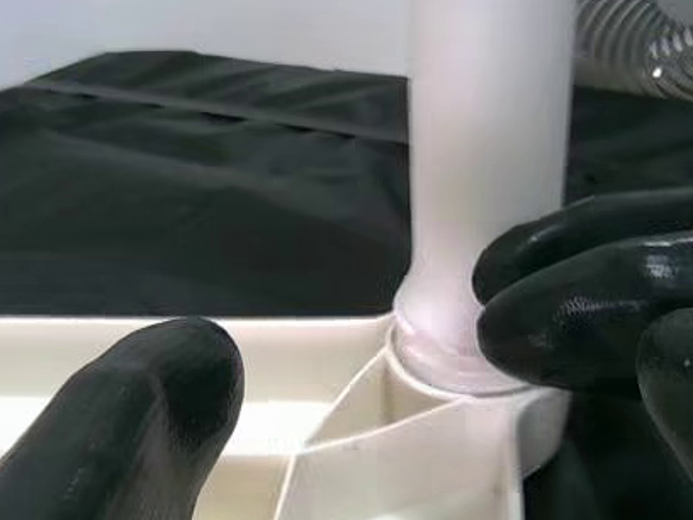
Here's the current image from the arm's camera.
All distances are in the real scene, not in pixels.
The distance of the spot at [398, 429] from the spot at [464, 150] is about 7 cm.
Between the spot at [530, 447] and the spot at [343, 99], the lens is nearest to the spot at [530, 447].
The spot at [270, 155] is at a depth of 39 cm.
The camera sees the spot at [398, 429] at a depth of 17 cm.
